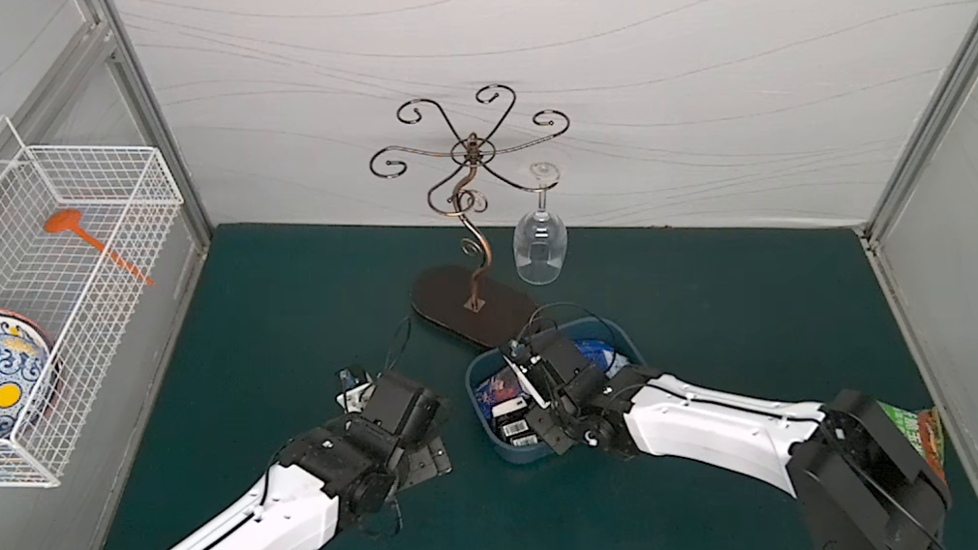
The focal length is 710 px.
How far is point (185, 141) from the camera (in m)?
1.11
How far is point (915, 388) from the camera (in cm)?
104.5
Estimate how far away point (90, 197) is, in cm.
82.1
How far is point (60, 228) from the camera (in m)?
0.79
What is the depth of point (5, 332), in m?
0.62
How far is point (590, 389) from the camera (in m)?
0.74
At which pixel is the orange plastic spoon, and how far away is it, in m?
(66, 220), 0.794 m
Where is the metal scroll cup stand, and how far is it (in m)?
(477, 303), 1.111 m
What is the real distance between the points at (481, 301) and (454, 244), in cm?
13.0
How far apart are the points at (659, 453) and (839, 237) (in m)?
0.77
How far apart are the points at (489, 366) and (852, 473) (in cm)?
55.1
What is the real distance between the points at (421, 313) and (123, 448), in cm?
47.2
